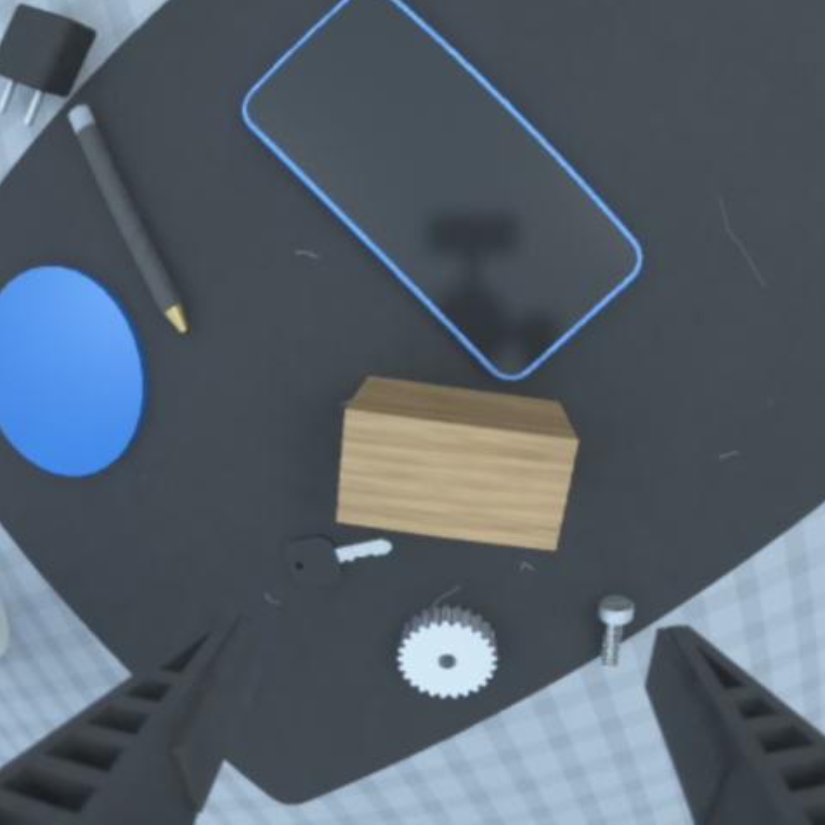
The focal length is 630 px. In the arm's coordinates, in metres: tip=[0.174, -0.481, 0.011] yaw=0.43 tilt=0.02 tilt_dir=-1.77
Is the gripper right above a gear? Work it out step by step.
Gear: pixel (453, 638)
Spot straight below the gripper: (462, 466)
Offset right in the image ≈ -0.001 m
Offset up in the image ≈ -0.094 m
Image right, in the arm's axes = (cos(yaw), sin(yaw)) = (cos(0.43), sin(0.43)) = (0.909, 0.417)
Image up, in the arm's axes = (-sin(yaw), cos(yaw)) = (-0.417, 0.909)
Move = offset right * image right + offset up * image up = -0.001 * (0.909, 0.417) + (-0.094) * (-0.417, 0.909) = (0.038, -0.086) m
Goal = tip + move = (0.174, -0.481) + (0.038, -0.086) = (0.212, -0.567) m
Length of the move = sqrt(0.038^2 + (-0.086)^2) = 0.094 m
Lined up (within 0.02 m)? 0.094 >= 0.02, so no
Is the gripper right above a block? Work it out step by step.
Block: pixel (456, 463)
Spot straight below the gripper: (462, 466)
Offset right in the image ≈ -0.002 m
Offset up in the image ≈ 0.001 m
Image right, in the arm's axes = (cos(yaw), sin(yaw)) = (cos(0.43), sin(0.43)) = (0.909, 0.417)
Image up, in the arm's axes = (-sin(yaw), cos(yaw)) = (-0.417, 0.909)
Move = offset right * image right + offset up * image up = -0.002 * (0.909, 0.417) + 0.001 * (-0.417, 0.909) = (-0.002, 0.000) m
Goal = tip + move = (0.174, -0.481) + (-0.002, 0.000) = (0.172, -0.481) m
Length of the move = sqrt((-0.002)^2 + 0.000^2) = 0.002 m
Lined up (within 0.02 m)? 0.002 < 0.02, so yes
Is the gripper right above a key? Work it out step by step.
Key: pixel (326, 557)
Spot straight below the gripper: (462, 466)
Offset right in the image ≈ -0.058 m
Offset up in the image ≈ -0.061 m
Image right, in the arm's axes = (cos(yaw), sin(yaw)) = (cos(0.43), sin(0.43)) = (0.909, 0.417)
Image up, in the arm's axes = (-sin(yaw), cos(yaw)) = (-0.417, 0.909)
Move = offset right * image right + offset up * image up = -0.058 * (0.909, 0.417) + (-0.061) * (-0.417, 0.909) = (-0.027, -0.080) m
Goal = tip + move = (0.174, -0.481) + (-0.027, -0.080) = (0.147, -0.561) m
Length of the move = sqrt((-0.027)^2 + (-0.080)^2) = 0.084 m
Lined up (within 0.02 m)? 0.084 >= 0.02, so no
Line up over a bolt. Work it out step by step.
Bolt: pixel (612, 631)
Spot straight below the gripper: (462, 466)
Offset right in the image ≈ 0.069 m
Offset up in the image ≈ -0.091 m
Image right, in the arm's axes = (cos(yaw), sin(yaw)) = (cos(0.43), sin(0.43)) = (0.909, 0.417)
Image up, in the arm's axes = (-sin(yaw), cos(yaw)) = (-0.417, 0.909)
Move = offset right * image right + offset up * image up = 0.069 * (0.909, 0.417) + (-0.091) * (-0.417, 0.909) = (0.101, -0.054) m
Goal = tip + move = (0.174, -0.481) + (0.101, -0.054) = (0.275, -0.535) m
Length of the move = sqrt(0.101^2 + (-0.054)^2) = 0.115 m
Lined up before moving (within 0.02 m)? 0.115 >= 0.02, so no
